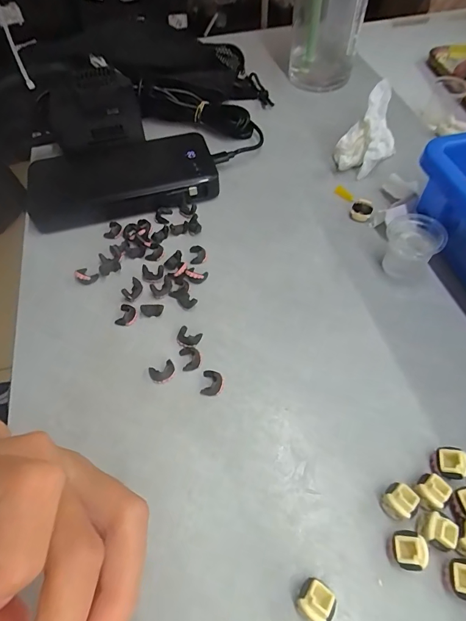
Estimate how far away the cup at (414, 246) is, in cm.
27.4
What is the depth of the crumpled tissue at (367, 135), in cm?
35.2
